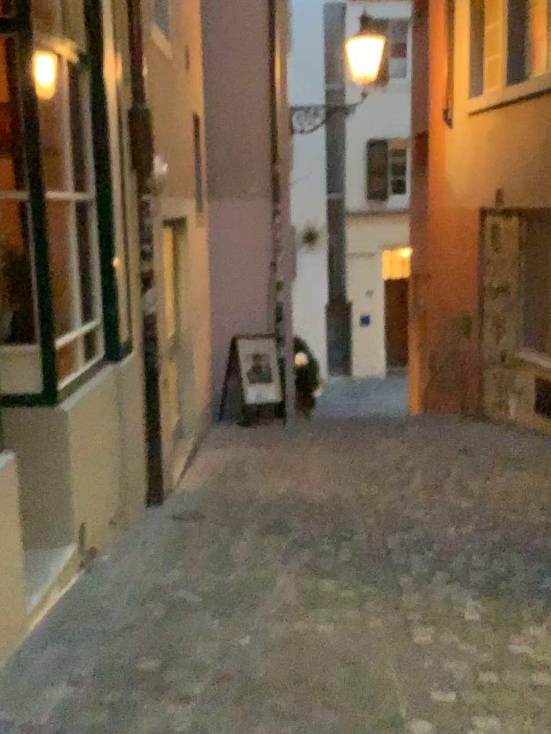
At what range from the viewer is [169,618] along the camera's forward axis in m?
4.11

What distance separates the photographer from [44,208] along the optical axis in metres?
4.63

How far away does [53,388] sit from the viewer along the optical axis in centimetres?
484

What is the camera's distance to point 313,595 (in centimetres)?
450

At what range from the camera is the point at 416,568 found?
193 inches

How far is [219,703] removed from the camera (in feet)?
10.6

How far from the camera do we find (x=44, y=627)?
3.95m
